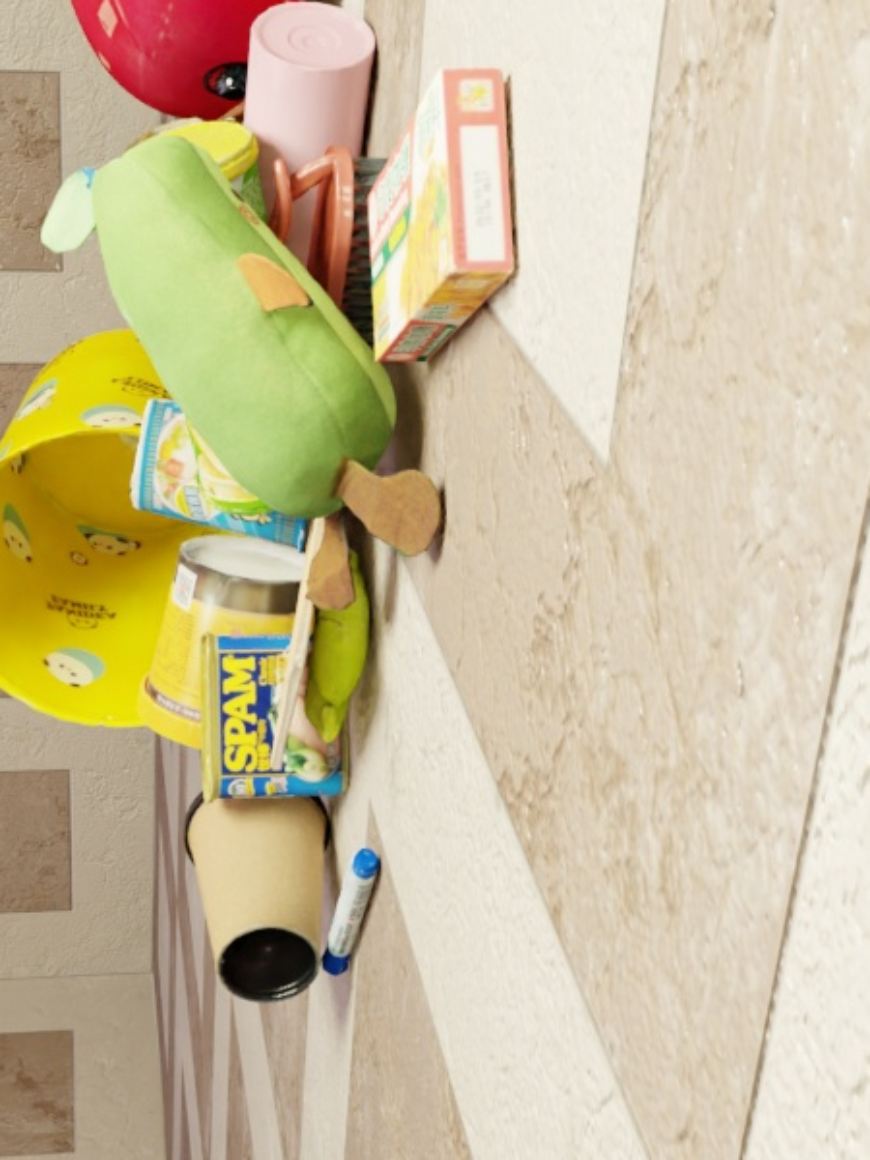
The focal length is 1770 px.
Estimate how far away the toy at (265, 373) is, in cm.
83.0
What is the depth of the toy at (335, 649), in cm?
97.1
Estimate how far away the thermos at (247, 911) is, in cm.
107.3
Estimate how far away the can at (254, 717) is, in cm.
106.1
